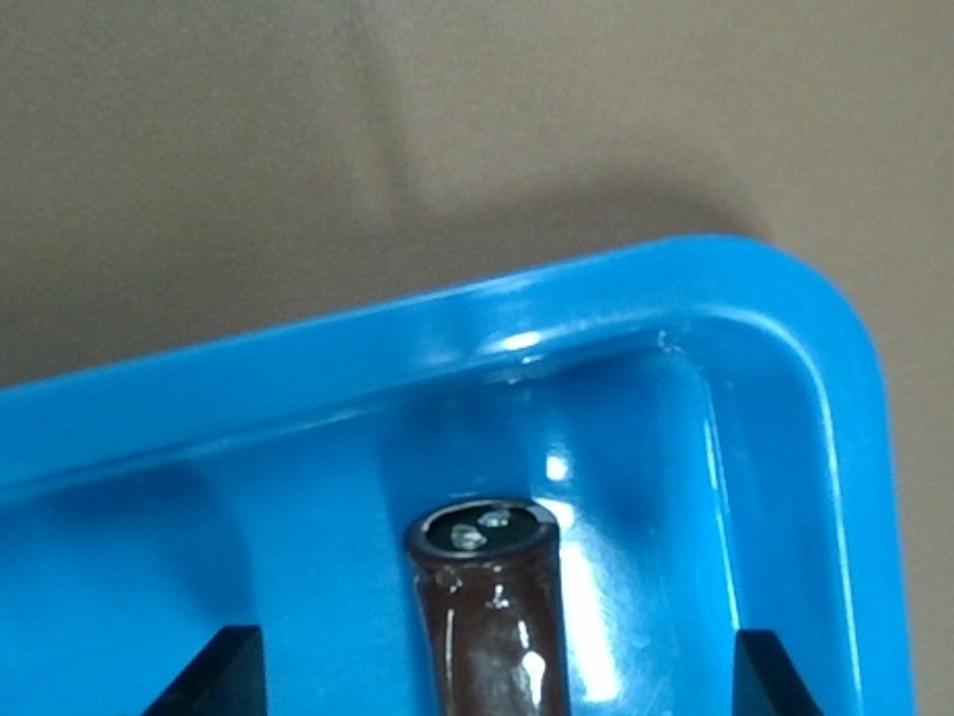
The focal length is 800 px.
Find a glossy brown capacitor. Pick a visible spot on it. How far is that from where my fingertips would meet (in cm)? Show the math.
Where the fingertips would meet: at (499, 672), depth ≈ 16.4 cm
Glossy brown capacitor: at (498, 692), depth ≈ 14.3 cm
Forward = object depth − fingertip depth = 14.3 − 16.4 = -2.1 cm
Right of the fingertips ≈ 0.1 cm
Down from the fingertips ≈ -0.4 cm
Straight-line distance = √(forward² + right² + down²) = √((-2.1)² + 0.1² + (-0.4)²) = 2.1 cm
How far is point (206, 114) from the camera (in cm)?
14.1
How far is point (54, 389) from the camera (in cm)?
11.6
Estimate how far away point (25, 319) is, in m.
0.143
